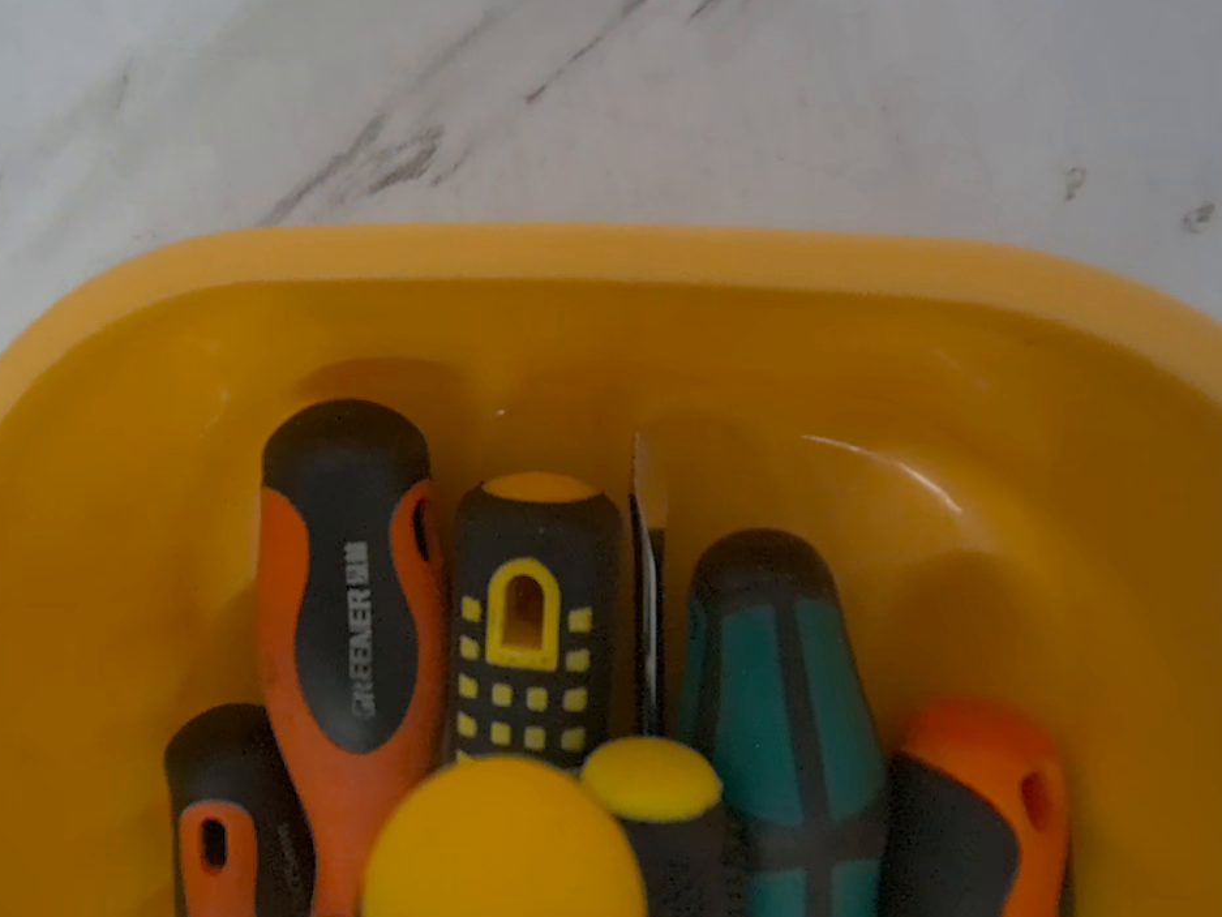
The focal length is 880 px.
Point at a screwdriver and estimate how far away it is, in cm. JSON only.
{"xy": [354, 561], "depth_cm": 12.7}
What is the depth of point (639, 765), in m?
0.112
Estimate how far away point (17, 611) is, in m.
0.118
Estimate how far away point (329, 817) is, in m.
0.131
